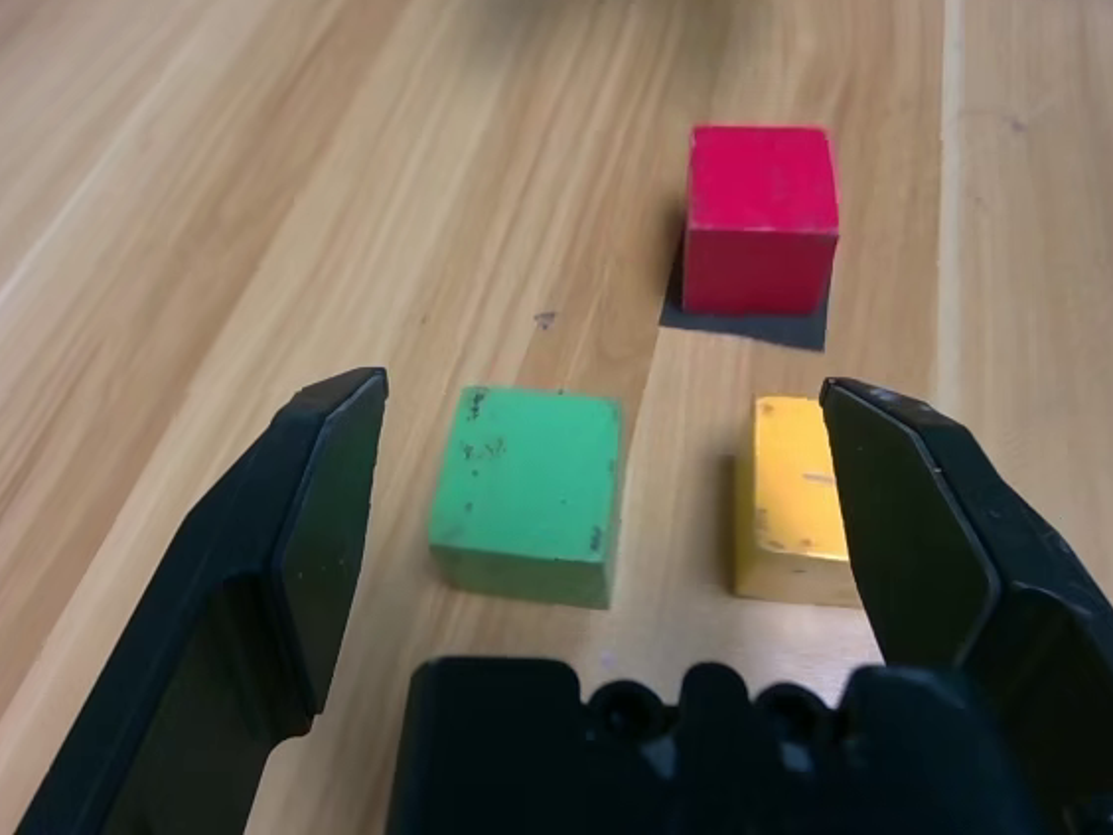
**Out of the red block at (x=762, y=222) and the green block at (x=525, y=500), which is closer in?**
The green block is nearer the lens.

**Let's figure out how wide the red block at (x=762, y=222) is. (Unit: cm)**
Approximately 3.9 cm.

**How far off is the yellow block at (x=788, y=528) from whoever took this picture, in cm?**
The depth is 16.3 cm.

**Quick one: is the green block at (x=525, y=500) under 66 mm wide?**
Yes

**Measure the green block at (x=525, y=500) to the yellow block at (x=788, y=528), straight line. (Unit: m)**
roughly 0.056 m

